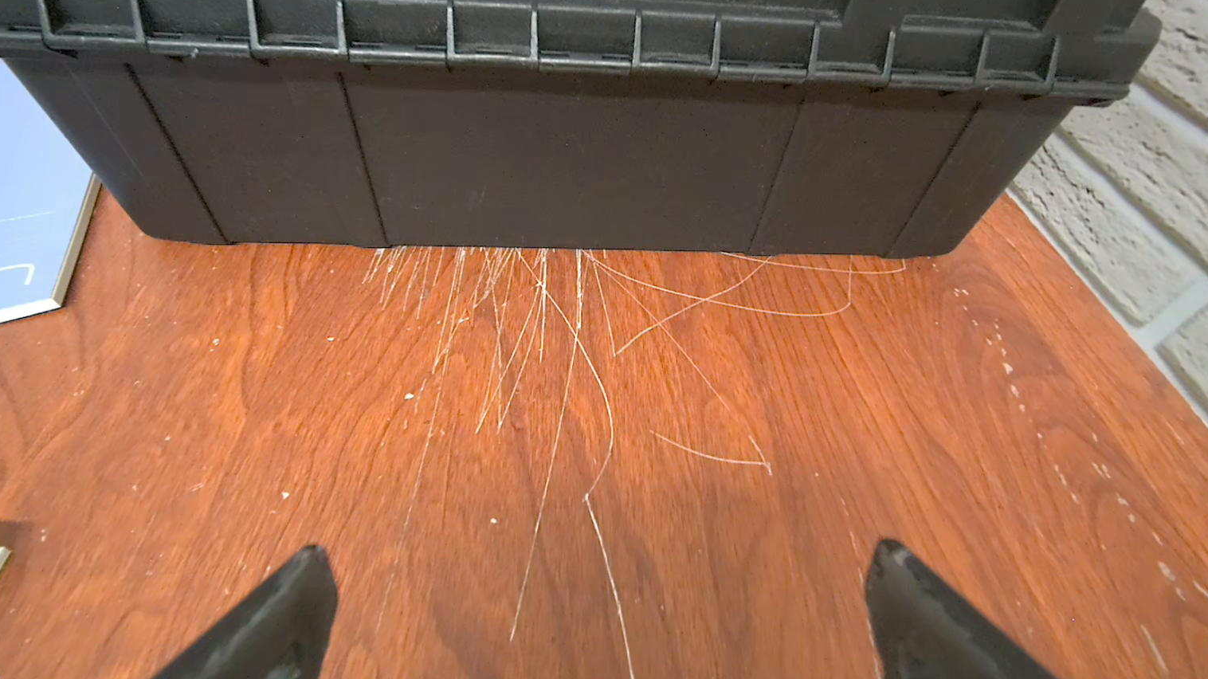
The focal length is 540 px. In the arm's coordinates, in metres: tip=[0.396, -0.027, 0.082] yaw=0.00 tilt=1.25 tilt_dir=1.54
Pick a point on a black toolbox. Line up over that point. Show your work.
Black toolbox: at (568, 155)
Where the gripper would land: (595, 674)
Gap right in the picture ≈ -0.018 m
Gap up in the picture ≈ 0.150 m
Picture right, in the arm's axes = (cos(yaw), sin(yaw)) = (cos(0.00), sin(0.00)) = (1.000, 0.000)
Picture up, in the arm's axes = (-sin(yaw), cos(yaw)) = (0.000, 1.000)
Move = gap right · picture right + gap up · picture up = -0.018 · (1.000, 0.000) + 0.150 · (0.000, 1.000) = (-0.018, 0.150) m
Target = tip + move = (0.396, -0.027) + (-0.018, 0.150) = (0.378, 0.123) m
Length of the move = √((-0.018)² + 0.150²) = 0.151 m
Already lined up (within 0.02 m)? 0.151 ≥ 0.02, so no
